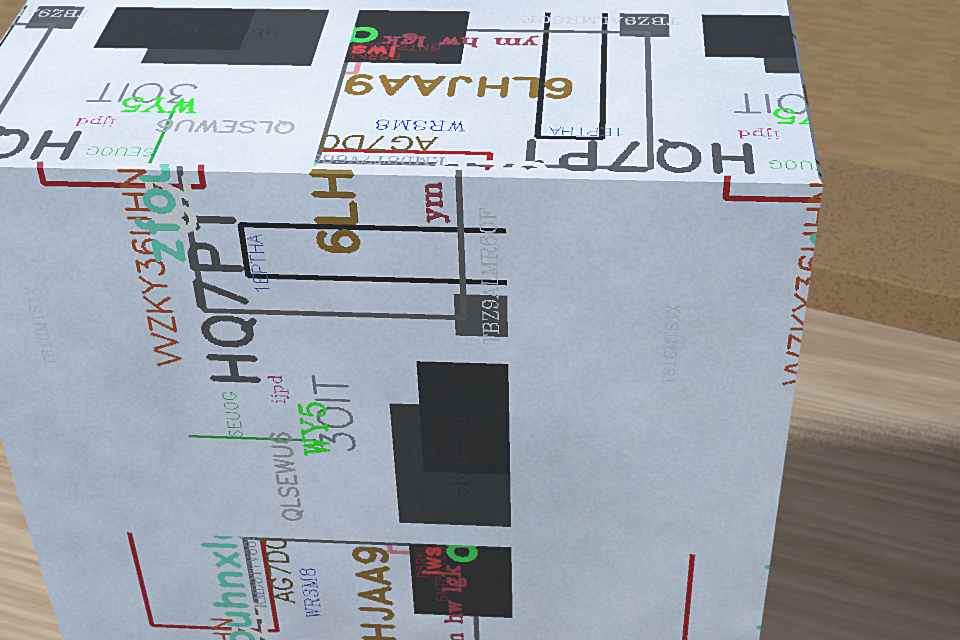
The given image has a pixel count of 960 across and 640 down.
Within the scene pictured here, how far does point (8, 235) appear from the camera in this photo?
10.55 inches

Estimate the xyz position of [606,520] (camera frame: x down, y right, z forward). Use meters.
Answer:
(0.040, 0.025, 0.302)

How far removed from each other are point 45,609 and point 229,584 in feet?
0.536

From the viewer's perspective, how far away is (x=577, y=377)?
0.279 metres

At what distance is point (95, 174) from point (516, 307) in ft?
0.252

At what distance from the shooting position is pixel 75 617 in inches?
13.13

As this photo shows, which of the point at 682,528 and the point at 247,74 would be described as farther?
the point at 682,528

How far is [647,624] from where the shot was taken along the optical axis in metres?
0.321

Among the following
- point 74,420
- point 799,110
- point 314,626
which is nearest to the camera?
point 799,110

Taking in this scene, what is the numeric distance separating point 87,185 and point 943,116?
7.823ft

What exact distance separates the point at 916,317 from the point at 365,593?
0.300 m

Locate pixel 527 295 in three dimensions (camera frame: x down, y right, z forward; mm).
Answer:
(-4, 8, 268)

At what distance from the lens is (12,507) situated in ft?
1.628

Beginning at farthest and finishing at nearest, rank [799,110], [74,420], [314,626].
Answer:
[314,626], [74,420], [799,110]

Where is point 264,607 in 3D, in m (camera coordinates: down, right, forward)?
(0.062, -0.047, 0.327)

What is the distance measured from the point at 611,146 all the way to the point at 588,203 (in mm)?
11

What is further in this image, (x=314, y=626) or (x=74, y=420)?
(x=314, y=626)

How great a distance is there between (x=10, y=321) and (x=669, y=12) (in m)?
0.139

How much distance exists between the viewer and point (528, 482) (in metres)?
0.297

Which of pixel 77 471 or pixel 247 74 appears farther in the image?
pixel 77 471

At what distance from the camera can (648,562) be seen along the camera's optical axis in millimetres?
309

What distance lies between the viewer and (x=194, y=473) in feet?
0.992

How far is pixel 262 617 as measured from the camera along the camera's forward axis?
1.079 feet
